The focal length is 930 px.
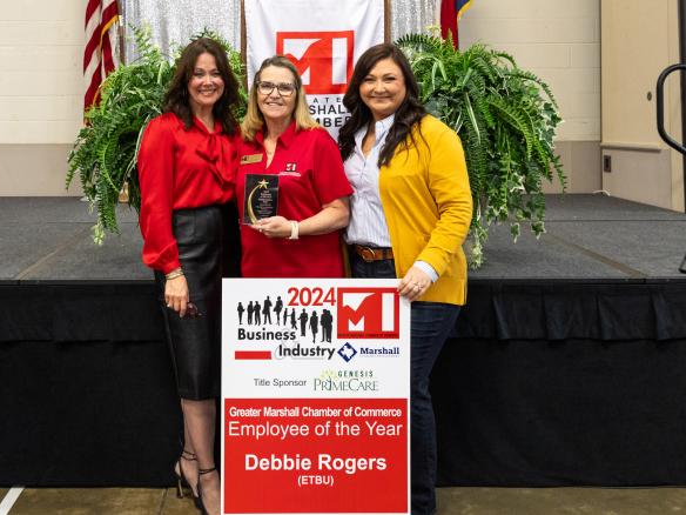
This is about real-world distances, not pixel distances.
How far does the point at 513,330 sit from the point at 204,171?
3.70 feet

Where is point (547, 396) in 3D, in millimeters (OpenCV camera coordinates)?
(654, 445, 2999)

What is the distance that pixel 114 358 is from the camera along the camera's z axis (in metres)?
2.97

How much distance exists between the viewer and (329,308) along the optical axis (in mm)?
2442

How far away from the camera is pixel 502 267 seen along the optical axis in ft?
10.8

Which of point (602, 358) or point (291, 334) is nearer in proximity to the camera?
point (291, 334)

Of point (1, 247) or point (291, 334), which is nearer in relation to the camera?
point (291, 334)

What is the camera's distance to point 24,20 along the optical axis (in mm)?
7390

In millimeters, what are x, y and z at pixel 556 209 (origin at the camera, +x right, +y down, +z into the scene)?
(1371, -306, 6047)

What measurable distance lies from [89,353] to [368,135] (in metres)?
1.15

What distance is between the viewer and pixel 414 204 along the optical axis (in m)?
2.47

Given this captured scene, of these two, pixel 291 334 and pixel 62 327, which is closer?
pixel 291 334

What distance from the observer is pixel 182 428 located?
299 cm

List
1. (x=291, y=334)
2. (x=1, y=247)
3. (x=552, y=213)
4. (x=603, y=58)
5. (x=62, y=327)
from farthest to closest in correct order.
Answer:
(x=603, y=58)
(x=552, y=213)
(x=1, y=247)
(x=62, y=327)
(x=291, y=334)

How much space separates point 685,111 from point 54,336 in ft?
14.1

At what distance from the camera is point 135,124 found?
3063mm

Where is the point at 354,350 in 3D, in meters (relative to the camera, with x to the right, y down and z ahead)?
(0.03, 0.25, 2.48)

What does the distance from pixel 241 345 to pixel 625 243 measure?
2.16 meters

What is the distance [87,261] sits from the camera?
3453 millimetres

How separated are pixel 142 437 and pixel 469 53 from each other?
1.69 meters

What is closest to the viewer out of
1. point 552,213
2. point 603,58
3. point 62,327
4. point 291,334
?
point 291,334

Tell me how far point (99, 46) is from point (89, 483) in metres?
4.97

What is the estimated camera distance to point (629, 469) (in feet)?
9.93
